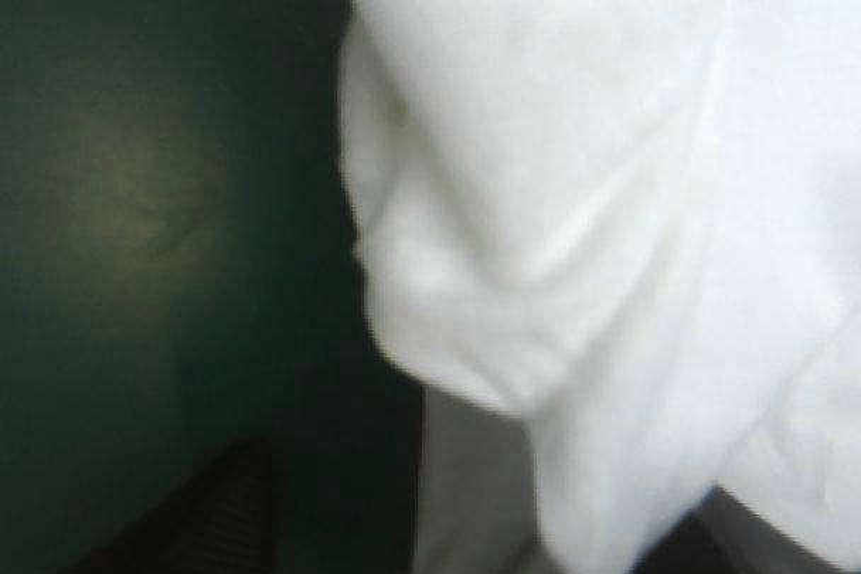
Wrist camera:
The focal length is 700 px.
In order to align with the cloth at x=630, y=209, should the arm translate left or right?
right
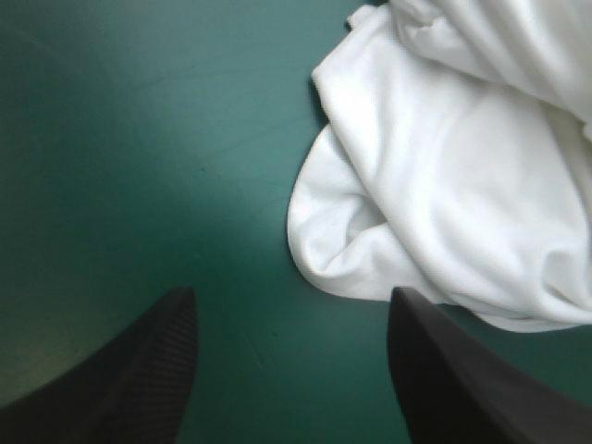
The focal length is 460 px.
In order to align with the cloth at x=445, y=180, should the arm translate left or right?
right
